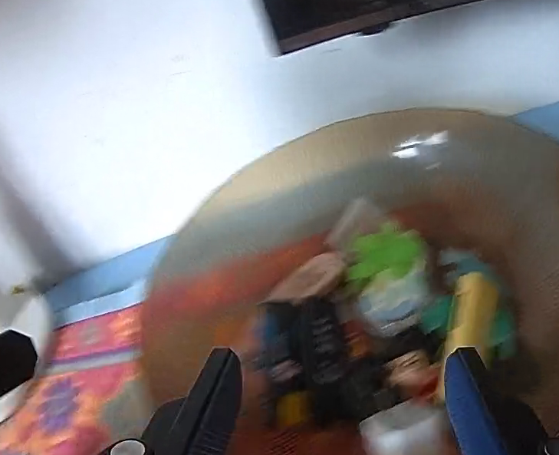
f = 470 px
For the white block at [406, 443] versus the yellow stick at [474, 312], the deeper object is the yellow stick.
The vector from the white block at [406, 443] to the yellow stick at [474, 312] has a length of 0.073 meters.
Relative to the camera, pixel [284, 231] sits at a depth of 0.344 meters.
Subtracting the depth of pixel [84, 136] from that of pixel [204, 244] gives -0.076 meters.
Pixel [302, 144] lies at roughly 0.337 meters from the camera.
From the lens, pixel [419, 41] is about 0.363 meters away.
